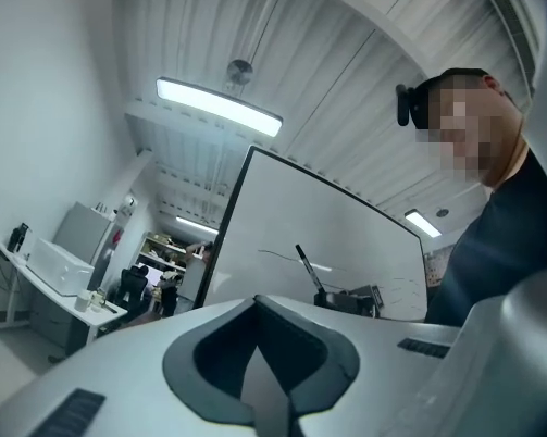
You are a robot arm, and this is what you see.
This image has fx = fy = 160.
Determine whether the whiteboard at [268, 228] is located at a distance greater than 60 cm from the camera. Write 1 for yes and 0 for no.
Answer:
0
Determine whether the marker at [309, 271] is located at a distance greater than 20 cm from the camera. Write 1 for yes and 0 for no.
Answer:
1
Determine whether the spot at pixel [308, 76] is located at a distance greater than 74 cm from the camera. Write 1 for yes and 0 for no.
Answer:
1
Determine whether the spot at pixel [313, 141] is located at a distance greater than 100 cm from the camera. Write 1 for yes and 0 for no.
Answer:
1
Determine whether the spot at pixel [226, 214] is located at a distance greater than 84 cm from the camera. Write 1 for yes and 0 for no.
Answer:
0
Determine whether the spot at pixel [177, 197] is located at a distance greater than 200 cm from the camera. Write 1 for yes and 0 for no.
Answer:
1
